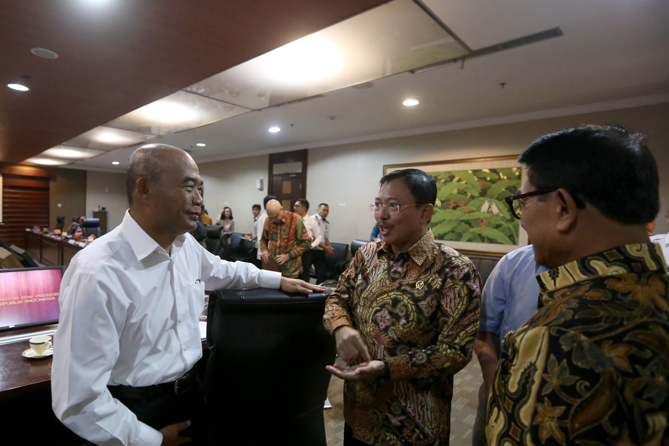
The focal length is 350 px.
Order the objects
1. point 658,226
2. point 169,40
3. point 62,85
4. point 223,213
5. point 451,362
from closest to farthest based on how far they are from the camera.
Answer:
1. point 451,362
2. point 169,40
3. point 62,85
4. point 658,226
5. point 223,213

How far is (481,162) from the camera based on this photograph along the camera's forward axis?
5449 millimetres

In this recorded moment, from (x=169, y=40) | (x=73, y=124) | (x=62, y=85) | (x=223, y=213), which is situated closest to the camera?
(x=169, y=40)

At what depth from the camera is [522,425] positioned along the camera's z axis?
526 millimetres

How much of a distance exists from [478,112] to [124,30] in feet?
14.8

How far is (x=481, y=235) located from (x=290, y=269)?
319 centimetres

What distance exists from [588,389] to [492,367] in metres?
0.85

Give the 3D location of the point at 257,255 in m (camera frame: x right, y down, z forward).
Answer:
(-1.36, 0.59, 6.16)

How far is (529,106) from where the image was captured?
4738 millimetres

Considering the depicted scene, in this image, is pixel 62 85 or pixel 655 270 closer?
pixel 655 270

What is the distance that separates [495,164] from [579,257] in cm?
520

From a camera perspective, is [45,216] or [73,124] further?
[45,216]

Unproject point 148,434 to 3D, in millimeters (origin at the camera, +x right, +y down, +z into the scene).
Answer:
(-554, 632, 1034)

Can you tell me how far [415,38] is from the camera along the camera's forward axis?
7.91ft

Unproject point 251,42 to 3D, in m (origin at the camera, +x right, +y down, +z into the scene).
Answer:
(-0.57, -1.24, 2.37)

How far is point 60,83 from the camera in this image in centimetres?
339

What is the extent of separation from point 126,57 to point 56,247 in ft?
21.4

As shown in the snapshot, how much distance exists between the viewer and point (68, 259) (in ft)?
22.1

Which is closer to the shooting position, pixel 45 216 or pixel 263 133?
pixel 263 133

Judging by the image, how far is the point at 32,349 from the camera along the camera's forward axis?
1.39 meters

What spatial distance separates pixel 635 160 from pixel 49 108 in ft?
18.4

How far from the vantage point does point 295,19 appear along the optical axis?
2055 millimetres

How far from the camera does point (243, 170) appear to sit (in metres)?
9.48
